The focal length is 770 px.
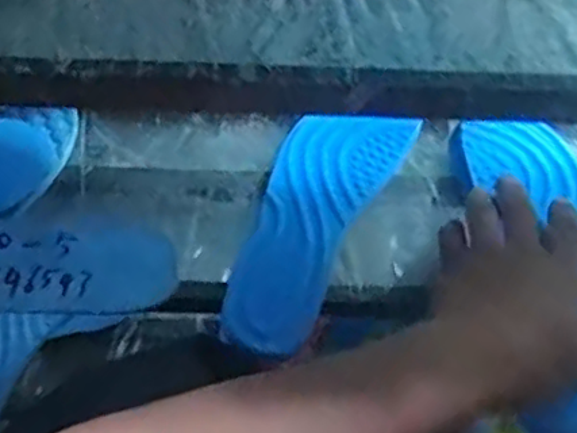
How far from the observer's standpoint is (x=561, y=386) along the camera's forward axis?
437 millimetres

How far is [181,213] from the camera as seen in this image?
54.4 cm

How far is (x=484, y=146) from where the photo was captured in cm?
57.2

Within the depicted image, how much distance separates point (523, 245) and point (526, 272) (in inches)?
1.04

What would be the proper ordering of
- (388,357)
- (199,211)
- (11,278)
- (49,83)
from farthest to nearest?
1. (199,211)
2. (11,278)
3. (388,357)
4. (49,83)

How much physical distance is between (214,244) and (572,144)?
0.285 meters

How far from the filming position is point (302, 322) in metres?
0.491

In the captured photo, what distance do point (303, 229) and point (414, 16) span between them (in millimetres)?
183

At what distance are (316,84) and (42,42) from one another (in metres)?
0.131

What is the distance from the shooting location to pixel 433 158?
1.921 feet

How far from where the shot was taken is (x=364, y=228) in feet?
1.832

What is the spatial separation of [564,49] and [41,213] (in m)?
0.348

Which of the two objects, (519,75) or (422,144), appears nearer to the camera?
(519,75)

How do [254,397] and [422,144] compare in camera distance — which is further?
[422,144]

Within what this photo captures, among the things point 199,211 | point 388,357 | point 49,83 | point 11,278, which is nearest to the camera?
point 49,83

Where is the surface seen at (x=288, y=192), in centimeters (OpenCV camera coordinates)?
(0.0, -1.7, 54.6)

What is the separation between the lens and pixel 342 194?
0.549 meters

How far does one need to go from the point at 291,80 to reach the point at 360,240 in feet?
0.694

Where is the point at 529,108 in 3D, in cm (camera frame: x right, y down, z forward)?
(11.3, -5.1, 36.8)

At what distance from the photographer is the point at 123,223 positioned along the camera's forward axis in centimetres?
53.6

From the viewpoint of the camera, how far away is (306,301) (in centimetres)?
49.9

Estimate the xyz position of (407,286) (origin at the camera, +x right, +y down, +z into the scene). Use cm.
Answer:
(7.8, 4.5, 51.2)

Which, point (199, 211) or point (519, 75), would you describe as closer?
point (519, 75)
